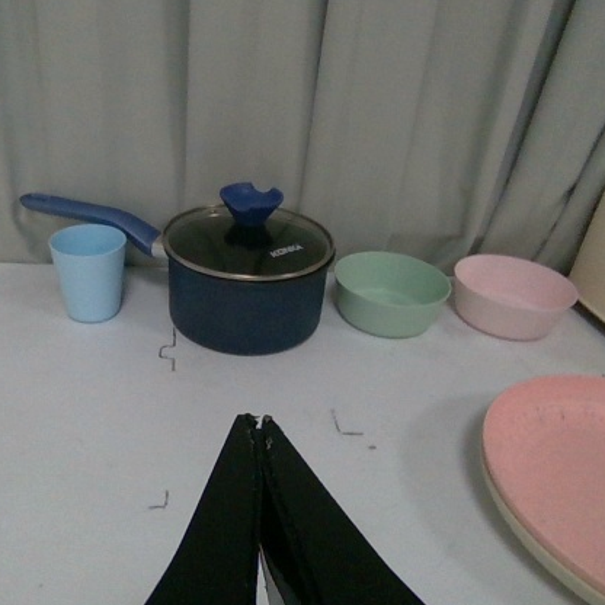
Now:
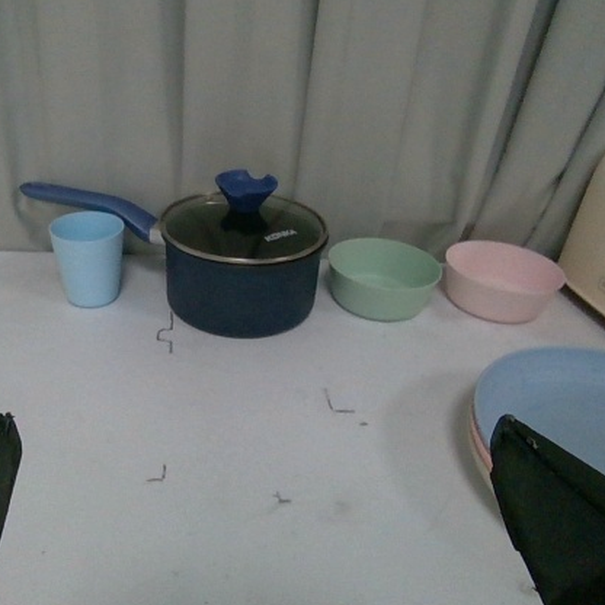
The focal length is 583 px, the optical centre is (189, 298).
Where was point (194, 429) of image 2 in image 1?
[197, 453]
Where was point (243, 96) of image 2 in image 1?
[248, 108]
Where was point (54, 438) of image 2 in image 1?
[53, 462]
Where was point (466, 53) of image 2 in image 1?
[476, 64]
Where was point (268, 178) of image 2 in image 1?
[273, 191]
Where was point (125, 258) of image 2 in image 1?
[127, 270]
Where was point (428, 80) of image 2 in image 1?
[437, 92]
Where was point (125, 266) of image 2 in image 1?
[127, 280]
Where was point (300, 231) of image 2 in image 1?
[306, 247]
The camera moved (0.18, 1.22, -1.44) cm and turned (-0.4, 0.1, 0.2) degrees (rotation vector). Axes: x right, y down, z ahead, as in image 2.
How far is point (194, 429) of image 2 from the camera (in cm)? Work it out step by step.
In image 1: (197, 453)
Lens distortion: small
With the camera's turn undone = (197, 453) rotated by (0.4, -0.1, -0.2) degrees = (197, 449)
Shift in y = 449 - 429 = 20 px
Pixels from centre = 449 - 298 = 151 px
Depth = (focal length * move down - pixels from centre * move ahead) / shift = (583 * 1.22 - 151 * (-1.44)) / 20 = (711.26 - (-217.44)) / 20 = 928.7 / 20 = 46.4 cm
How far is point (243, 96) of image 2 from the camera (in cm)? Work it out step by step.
In image 1: (248, 108)
Lens distortion: small
With the camera's turn undone = (248, 108) rotated by (0.4, -0.1, -0.2) degrees = (246, 103)
Shift in y = 103 - 96 = 7 px, too small to triangulate
Depth: about 58.9 cm
